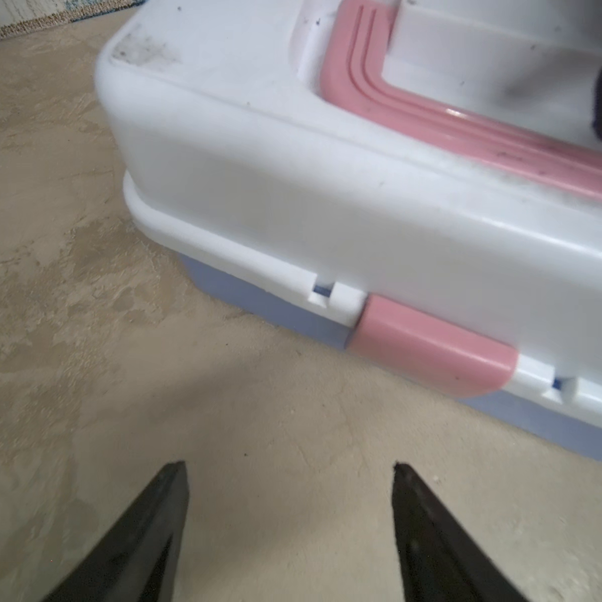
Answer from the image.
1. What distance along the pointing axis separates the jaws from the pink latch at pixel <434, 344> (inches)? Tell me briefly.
Estimated 1.1 in.
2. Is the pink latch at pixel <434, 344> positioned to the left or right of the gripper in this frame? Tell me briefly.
Looks like right.
